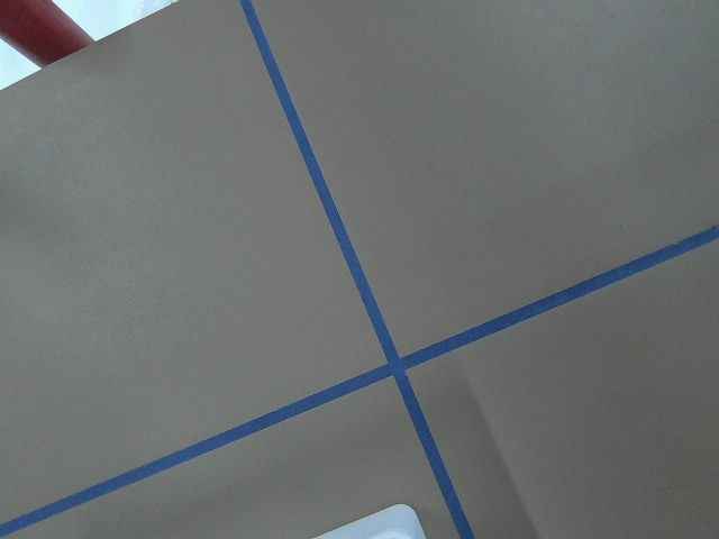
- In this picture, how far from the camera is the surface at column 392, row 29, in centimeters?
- 46.1 cm
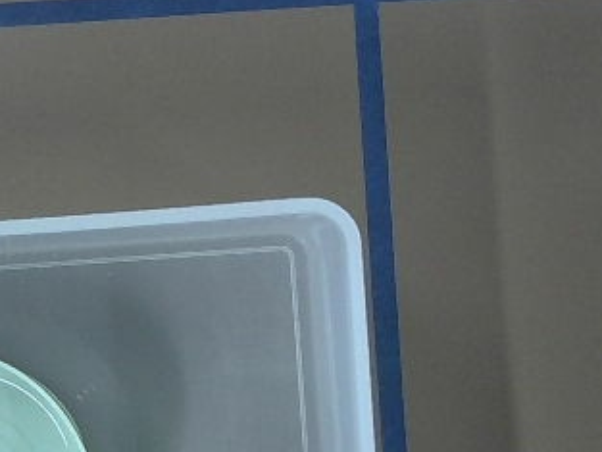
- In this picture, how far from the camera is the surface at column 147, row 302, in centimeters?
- 35.8 cm
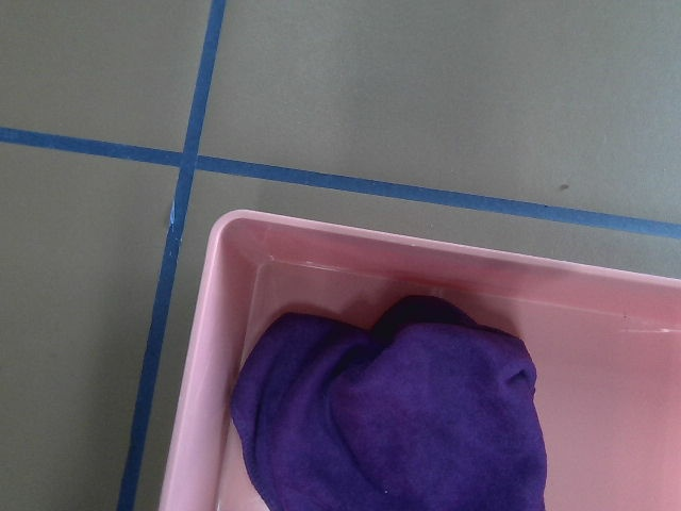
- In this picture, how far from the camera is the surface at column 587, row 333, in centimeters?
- 33.3 cm
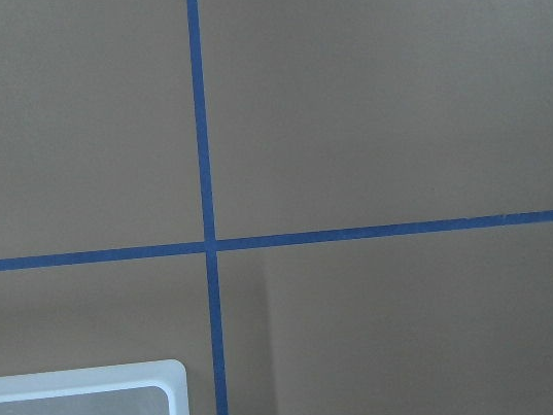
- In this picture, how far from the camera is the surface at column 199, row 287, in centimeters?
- 42.1 cm
